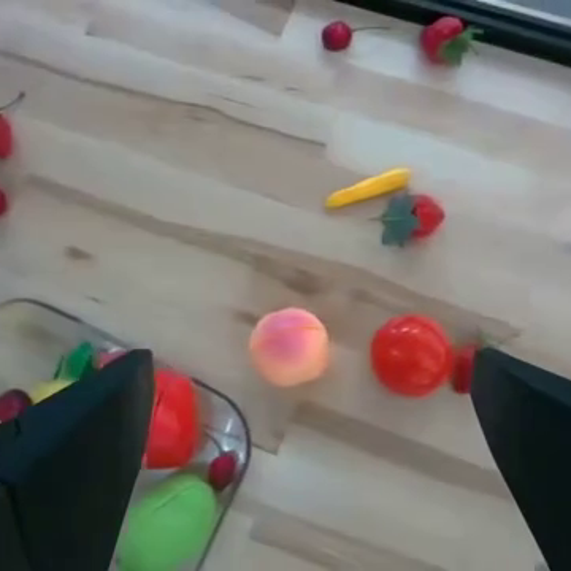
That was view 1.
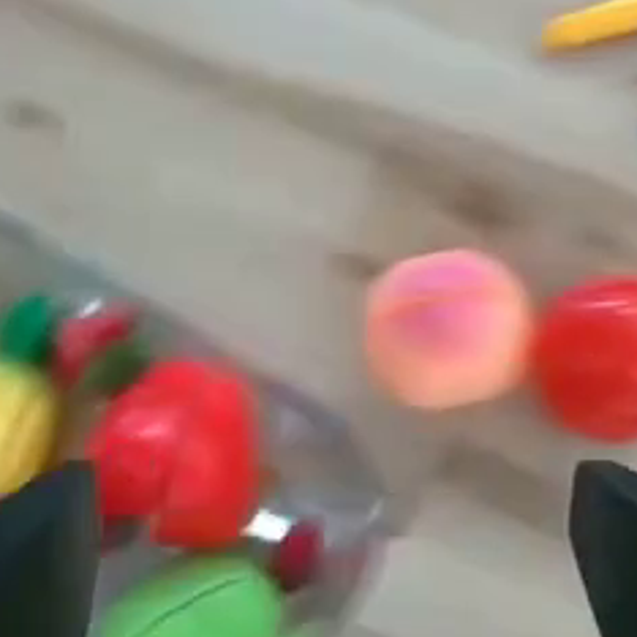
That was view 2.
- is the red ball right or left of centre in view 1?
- Right
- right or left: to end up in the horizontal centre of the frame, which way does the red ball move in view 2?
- Left
